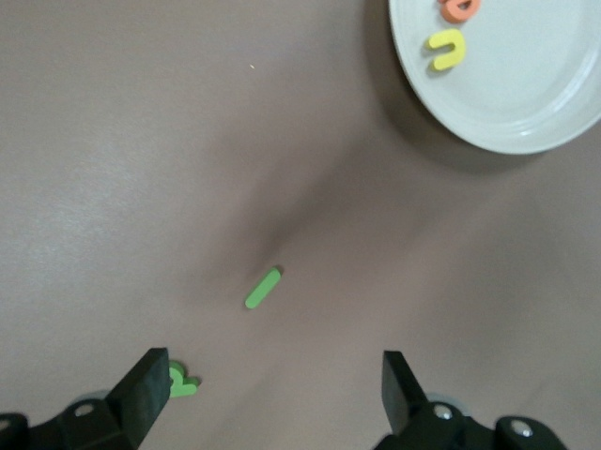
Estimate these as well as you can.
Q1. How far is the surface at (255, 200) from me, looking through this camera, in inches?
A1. about 10 in

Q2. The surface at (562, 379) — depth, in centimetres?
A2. about 33 cm

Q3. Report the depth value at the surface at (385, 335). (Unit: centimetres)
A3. about 29 cm

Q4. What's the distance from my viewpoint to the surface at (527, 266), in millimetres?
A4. about 298 mm

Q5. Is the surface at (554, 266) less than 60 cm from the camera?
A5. yes

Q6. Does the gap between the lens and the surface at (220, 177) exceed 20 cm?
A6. yes

